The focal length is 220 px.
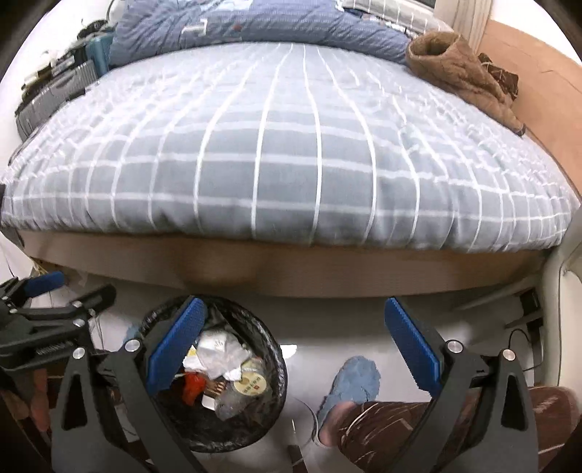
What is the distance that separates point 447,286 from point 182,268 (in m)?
0.48

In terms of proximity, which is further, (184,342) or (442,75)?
(442,75)

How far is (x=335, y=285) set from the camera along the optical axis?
13.10 inches

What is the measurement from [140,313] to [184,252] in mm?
499

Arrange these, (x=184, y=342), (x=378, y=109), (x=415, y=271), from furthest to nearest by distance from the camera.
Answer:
(x=415, y=271)
(x=378, y=109)
(x=184, y=342)

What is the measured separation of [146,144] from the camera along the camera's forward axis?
0.566 ft

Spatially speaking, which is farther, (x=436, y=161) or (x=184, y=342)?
(x=436, y=161)

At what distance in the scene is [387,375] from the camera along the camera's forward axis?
0.50 meters

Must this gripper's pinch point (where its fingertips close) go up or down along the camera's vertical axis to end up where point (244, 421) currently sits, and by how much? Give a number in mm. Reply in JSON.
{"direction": "down", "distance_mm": 281}

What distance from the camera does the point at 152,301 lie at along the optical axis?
1.876 feet

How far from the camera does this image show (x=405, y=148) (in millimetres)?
202

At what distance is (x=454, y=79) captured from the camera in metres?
0.43

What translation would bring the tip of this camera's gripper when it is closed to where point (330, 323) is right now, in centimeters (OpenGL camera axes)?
(9.3, -20.0, -45.2)

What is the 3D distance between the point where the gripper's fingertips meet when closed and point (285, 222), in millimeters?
71

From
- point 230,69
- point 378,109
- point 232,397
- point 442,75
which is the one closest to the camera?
point 378,109

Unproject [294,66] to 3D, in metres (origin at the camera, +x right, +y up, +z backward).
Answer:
(-0.004, 0.346, -0.358)

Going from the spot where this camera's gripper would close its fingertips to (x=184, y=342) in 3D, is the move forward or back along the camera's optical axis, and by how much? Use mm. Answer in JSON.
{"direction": "back", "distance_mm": 44}

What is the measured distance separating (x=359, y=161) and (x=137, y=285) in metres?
0.75

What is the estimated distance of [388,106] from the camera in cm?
26.2

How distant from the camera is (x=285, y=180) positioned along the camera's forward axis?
172 mm

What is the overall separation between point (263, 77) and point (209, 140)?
214 mm

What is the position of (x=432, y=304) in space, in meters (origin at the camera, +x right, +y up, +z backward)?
(0.456, -0.226, -0.629)

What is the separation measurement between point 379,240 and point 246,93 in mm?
241

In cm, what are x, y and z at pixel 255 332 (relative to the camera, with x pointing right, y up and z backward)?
(-6.9, -16.1, -35.3)

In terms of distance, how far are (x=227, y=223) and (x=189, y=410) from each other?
422 mm

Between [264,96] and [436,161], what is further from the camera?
[264,96]

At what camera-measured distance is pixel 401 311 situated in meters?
0.09
